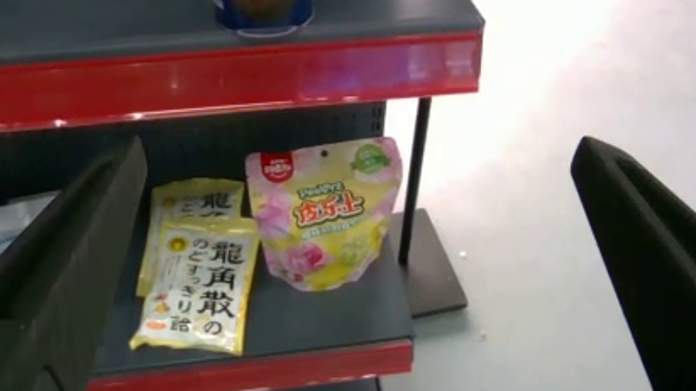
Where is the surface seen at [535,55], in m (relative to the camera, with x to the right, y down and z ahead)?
(0.654, -0.494, 1.984)

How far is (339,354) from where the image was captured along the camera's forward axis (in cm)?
67.9

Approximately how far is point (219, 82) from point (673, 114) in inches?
72.68

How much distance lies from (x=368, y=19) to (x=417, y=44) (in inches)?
1.42

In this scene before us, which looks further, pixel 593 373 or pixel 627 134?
pixel 627 134

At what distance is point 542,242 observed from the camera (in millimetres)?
1451

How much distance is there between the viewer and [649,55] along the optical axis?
2.013 meters

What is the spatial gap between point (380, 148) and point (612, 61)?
5.470 ft

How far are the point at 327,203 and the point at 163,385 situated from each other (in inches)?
11.47

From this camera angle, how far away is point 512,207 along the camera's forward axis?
1.528m

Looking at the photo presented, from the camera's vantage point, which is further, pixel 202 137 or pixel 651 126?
pixel 651 126

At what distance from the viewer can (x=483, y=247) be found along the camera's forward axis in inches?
56.49

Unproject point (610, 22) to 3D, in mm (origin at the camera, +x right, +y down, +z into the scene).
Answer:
(976, -647, 2125)

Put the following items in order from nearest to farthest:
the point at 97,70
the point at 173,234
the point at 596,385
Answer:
the point at 97,70, the point at 173,234, the point at 596,385

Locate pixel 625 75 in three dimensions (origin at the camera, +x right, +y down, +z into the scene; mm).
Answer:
(933, -408, 1931)

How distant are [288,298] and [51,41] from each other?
46.0 cm

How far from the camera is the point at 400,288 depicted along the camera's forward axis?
2.462ft

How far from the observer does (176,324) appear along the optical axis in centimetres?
66.0

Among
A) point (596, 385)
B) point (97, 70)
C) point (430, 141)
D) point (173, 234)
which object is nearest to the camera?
point (97, 70)

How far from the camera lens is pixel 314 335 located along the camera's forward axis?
686 millimetres

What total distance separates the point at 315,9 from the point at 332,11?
1.1 centimetres

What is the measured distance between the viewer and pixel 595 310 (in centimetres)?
132.3

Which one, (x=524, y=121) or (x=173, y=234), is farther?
(x=524, y=121)
